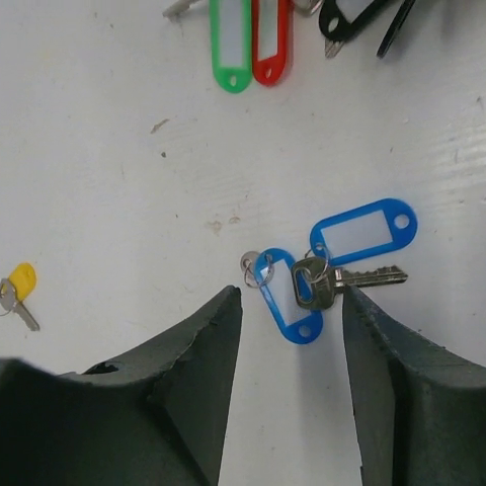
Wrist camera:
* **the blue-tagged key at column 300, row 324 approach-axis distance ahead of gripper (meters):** 0.013
